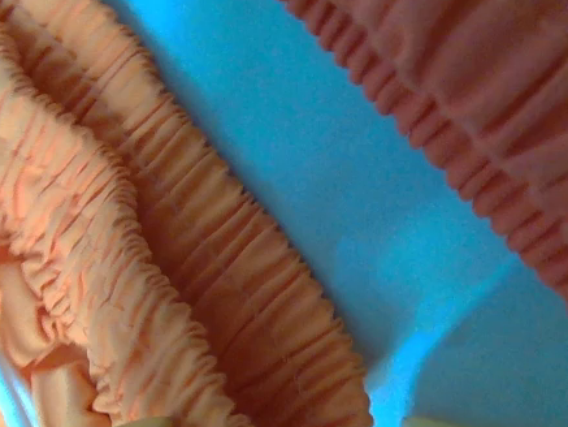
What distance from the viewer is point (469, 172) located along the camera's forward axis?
67 millimetres

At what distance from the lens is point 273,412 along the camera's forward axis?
9.3 centimetres

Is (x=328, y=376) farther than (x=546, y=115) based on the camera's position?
Yes

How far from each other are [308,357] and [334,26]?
0.184 feet

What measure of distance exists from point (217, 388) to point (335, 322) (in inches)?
0.96

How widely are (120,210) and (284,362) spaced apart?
43mm

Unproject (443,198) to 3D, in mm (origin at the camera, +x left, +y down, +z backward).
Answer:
(-25, -2, -81)

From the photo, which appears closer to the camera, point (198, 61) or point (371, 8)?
point (371, 8)

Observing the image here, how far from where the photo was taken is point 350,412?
3.50 inches

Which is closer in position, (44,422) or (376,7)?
(376,7)

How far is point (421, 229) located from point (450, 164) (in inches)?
0.70

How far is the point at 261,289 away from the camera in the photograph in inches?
3.80

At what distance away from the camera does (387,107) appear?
0.071 meters

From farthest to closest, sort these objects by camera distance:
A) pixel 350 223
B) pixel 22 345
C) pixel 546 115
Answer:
pixel 22 345 → pixel 350 223 → pixel 546 115

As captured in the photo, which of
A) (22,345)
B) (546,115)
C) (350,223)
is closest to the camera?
(546,115)

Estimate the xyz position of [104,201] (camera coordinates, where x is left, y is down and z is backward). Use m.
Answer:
(0.035, -0.002, -0.101)

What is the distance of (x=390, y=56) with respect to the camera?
66 mm

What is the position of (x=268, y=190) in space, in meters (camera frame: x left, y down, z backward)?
(0.003, -0.004, -0.098)

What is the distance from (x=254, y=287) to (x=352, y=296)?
19mm

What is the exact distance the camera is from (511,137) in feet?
0.202

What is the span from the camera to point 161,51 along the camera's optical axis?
4.08 inches

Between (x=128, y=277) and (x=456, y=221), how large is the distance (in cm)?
6.0

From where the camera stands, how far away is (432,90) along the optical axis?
0.212ft
